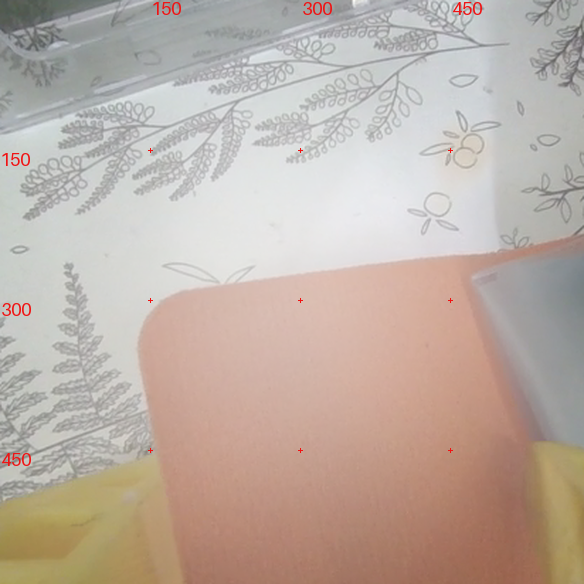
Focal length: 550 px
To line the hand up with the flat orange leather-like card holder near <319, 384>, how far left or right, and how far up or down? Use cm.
left: 0.8cm, up: 1.0cm
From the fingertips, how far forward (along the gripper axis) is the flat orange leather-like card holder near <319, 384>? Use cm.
1.1cm
